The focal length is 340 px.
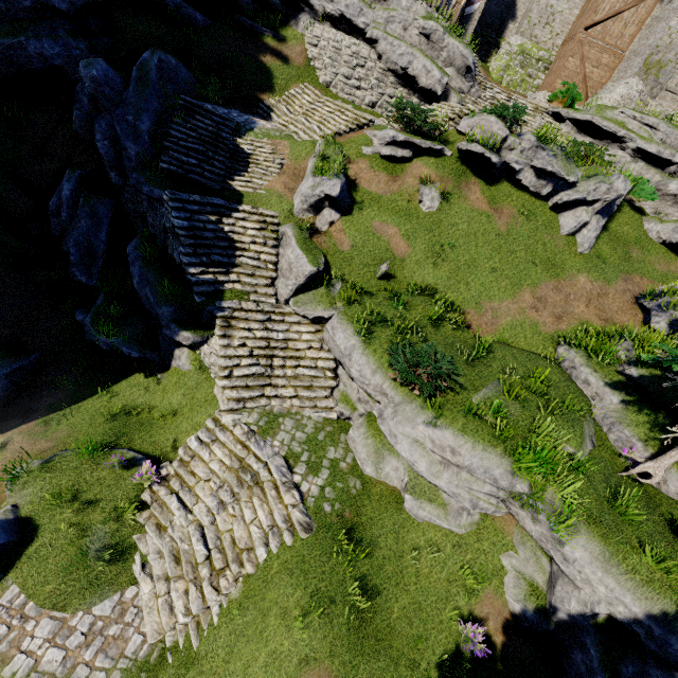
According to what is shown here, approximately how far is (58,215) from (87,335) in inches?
214

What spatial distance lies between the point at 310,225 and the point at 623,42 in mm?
22488

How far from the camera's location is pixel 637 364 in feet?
35.9

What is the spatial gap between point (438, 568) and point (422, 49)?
23.2 meters

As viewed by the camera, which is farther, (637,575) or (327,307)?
(327,307)

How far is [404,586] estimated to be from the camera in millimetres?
7707

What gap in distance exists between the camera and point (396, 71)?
18266mm

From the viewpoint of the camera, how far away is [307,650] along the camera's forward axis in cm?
650

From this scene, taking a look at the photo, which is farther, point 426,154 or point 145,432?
point 426,154

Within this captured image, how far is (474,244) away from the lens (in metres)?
14.4

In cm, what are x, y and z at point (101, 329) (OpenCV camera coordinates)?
(-754, -29, 1074)

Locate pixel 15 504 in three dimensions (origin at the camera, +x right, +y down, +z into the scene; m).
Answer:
(-7.70, 3.94, 8.06)

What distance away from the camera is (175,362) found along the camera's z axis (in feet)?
37.4

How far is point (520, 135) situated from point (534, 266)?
5.91 m

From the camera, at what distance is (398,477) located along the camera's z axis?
9422mm

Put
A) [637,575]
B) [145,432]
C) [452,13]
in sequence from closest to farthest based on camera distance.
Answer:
[637,575], [145,432], [452,13]

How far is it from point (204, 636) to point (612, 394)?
12.7 m

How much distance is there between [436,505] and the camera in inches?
333

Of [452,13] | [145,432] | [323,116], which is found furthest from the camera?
[452,13]

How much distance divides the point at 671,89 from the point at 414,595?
26.9 meters

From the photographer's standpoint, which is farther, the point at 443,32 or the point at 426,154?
the point at 443,32

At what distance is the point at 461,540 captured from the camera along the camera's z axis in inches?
324

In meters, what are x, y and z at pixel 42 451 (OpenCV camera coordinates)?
(-8.21, 3.13, 9.40)
